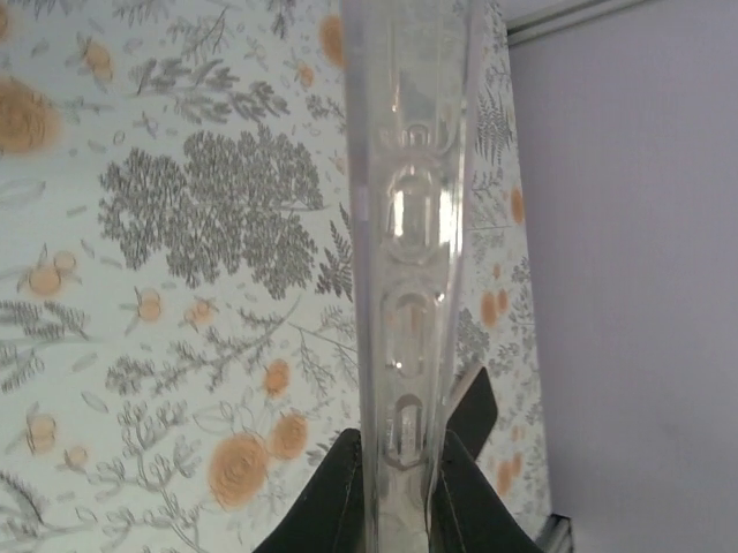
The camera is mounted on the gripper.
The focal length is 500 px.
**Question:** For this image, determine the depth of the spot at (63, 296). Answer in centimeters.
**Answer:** It's roughly 22 centimeters from the lens.

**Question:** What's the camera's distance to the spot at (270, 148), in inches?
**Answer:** I'd say 13 inches.

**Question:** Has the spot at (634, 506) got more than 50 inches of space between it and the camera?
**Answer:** No

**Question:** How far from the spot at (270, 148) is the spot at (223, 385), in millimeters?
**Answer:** My estimate is 148 millimeters.

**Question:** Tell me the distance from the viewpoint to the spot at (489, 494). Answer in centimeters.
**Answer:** Depth: 7 centimeters.

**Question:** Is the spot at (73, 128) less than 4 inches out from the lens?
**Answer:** No

